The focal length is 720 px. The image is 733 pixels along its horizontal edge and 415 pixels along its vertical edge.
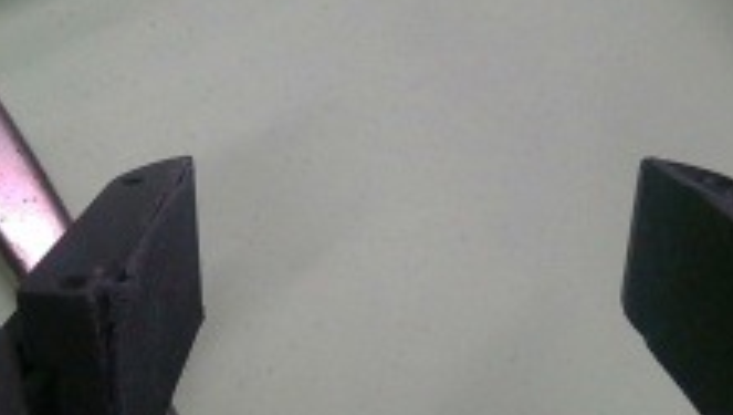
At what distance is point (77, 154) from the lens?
0.14 m

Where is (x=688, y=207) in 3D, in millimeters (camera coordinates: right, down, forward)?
(40, 0, 92)

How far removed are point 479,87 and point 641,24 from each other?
0.10 meters

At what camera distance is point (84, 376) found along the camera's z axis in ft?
0.22

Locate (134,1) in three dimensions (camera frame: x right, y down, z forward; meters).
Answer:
(-0.052, -0.046, 0.157)

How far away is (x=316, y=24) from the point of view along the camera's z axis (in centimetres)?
18.1

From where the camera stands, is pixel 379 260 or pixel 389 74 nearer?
pixel 379 260

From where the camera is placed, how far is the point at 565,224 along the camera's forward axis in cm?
19.5

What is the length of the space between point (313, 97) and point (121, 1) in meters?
0.05

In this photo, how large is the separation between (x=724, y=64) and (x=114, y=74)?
0.23 metres

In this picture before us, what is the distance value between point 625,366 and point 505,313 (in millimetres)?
37

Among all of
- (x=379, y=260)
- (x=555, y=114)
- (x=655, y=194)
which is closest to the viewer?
(x=655, y=194)

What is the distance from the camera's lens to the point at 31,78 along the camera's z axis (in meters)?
0.14

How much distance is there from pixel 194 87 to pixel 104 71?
0.02 m

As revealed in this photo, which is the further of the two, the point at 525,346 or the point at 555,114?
the point at 555,114

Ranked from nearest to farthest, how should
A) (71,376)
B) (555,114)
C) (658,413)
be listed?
(71,376), (658,413), (555,114)

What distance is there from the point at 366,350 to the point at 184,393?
0.128ft

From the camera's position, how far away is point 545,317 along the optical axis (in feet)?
0.58

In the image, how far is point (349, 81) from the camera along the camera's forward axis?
17.8cm

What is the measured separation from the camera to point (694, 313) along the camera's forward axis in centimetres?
9.0

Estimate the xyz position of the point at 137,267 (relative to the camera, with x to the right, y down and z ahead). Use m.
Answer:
(-0.023, 0.006, 0.072)

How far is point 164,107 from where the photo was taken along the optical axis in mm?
150
